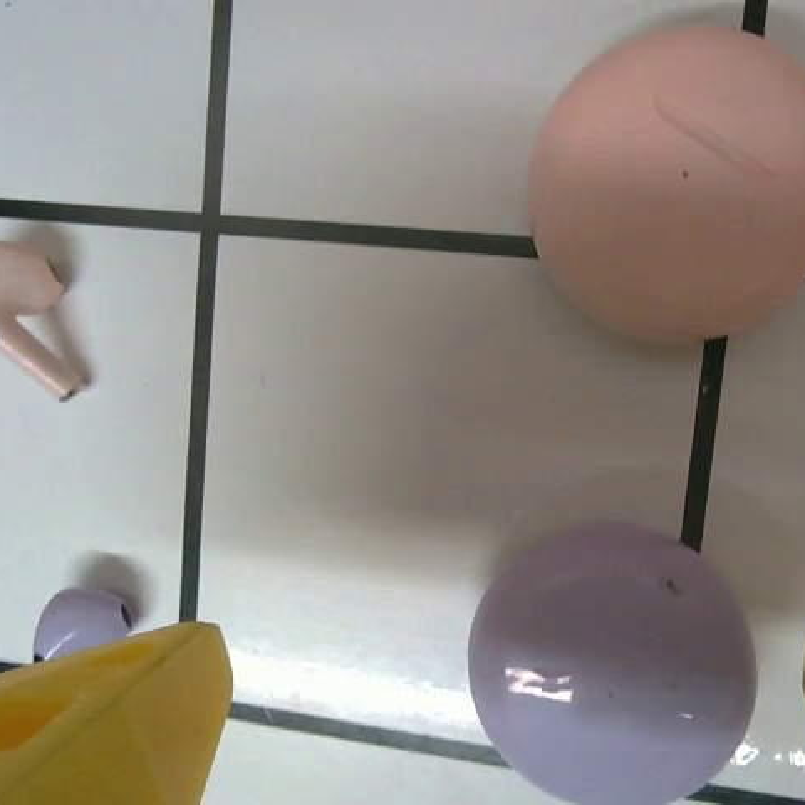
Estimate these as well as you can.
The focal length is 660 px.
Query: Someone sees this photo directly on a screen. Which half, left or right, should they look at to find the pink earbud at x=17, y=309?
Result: left
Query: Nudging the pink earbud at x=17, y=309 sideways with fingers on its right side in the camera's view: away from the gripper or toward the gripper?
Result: away from the gripper
